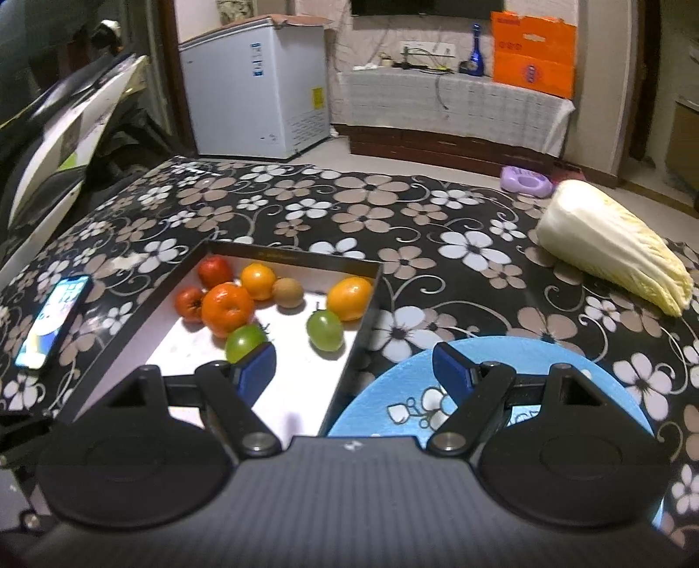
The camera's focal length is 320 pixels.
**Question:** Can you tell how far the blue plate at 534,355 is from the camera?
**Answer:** Roughly 18 cm.

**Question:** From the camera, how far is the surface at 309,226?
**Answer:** The camera is 38 cm from the surface at 309,226.

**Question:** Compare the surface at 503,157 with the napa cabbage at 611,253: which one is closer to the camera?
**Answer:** The napa cabbage at 611,253, by the look of it.

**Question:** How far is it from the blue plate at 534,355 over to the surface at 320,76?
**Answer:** I get 211 cm.

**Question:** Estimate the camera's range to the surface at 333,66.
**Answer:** I'd estimate 189 cm.

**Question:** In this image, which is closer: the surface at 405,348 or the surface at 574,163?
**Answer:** The nearer one is the surface at 405,348.

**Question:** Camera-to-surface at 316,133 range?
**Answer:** 199 cm from the camera.

